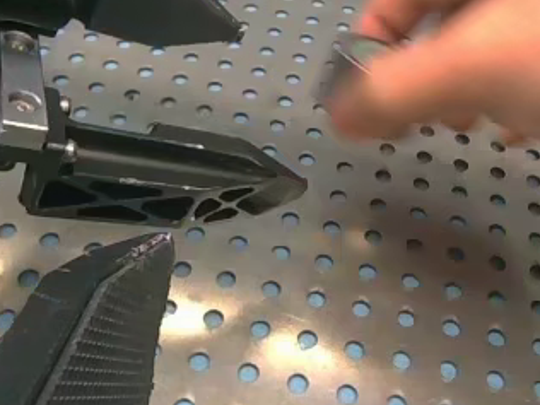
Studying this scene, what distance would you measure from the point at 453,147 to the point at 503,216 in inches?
1.59

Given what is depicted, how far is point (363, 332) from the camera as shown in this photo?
237 millimetres

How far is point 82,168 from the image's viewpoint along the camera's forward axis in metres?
0.159

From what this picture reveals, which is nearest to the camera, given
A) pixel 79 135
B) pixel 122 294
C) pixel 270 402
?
pixel 122 294

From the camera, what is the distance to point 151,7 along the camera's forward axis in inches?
8.57

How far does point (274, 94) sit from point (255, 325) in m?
0.117

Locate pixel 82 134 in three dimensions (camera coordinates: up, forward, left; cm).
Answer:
(1.6, 15.9, 4.3)

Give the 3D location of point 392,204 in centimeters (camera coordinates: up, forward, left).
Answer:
(0.0, 27.4, -5.0)

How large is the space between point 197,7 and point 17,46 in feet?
0.270

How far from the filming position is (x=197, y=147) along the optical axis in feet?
0.583

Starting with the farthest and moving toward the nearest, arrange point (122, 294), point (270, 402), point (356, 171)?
point (356, 171) > point (270, 402) > point (122, 294)

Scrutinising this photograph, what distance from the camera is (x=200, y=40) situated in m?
0.233

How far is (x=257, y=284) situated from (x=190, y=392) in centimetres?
4.6

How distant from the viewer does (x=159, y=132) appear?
0.575ft

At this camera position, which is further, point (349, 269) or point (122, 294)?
point (349, 269)

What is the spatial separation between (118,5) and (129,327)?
14.8 centimetres

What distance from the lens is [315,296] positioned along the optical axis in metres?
0.247

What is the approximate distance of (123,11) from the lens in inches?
8.43

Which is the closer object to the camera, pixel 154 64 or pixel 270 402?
pixel 270 402

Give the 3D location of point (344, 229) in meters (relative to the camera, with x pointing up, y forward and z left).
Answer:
(-0.010, 0.265, -0.029)

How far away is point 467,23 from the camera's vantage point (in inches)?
6.48
